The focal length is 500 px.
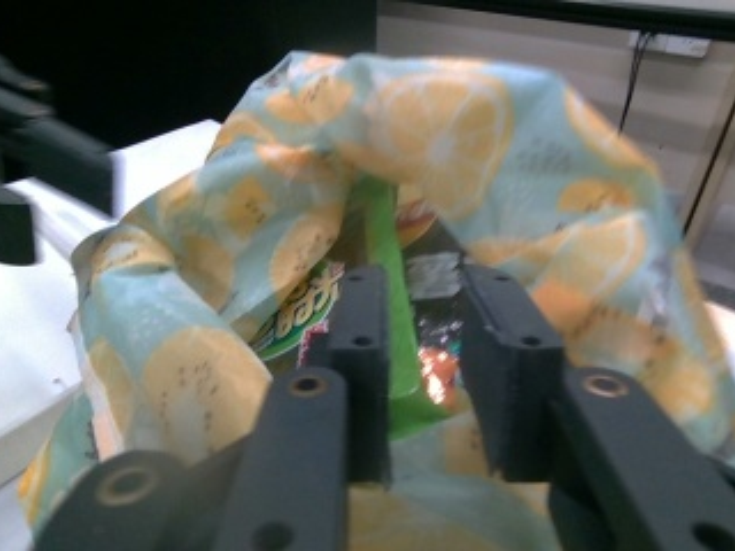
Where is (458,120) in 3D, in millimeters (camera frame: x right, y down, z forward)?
(29, -49, 158)

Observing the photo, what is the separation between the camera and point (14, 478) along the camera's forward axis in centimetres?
27.7

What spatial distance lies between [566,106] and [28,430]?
29.9 cm

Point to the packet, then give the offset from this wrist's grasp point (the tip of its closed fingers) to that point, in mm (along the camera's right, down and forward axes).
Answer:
(380, 226), offset (-7, -25, 79)

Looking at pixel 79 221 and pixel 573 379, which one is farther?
pixel 79 221

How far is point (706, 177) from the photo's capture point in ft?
4.11

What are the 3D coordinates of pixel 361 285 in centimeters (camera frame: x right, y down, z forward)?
(-0.1, 0.2, 9.8)

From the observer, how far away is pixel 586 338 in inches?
4.62

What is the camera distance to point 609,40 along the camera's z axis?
1.23 meters

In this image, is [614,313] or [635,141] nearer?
[614,313]

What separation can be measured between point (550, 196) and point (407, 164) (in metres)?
0.05

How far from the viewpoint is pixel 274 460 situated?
5.5 centimetres

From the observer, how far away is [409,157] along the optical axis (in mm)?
166

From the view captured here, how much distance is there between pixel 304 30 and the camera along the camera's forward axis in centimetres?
135.9

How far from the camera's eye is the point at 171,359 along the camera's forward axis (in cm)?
11.8

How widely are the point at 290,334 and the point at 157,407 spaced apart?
2.75 inches

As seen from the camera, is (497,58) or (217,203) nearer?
(217,203)

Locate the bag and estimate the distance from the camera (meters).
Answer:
[446,127], 0.159 meters

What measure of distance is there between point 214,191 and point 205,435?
0.322ft
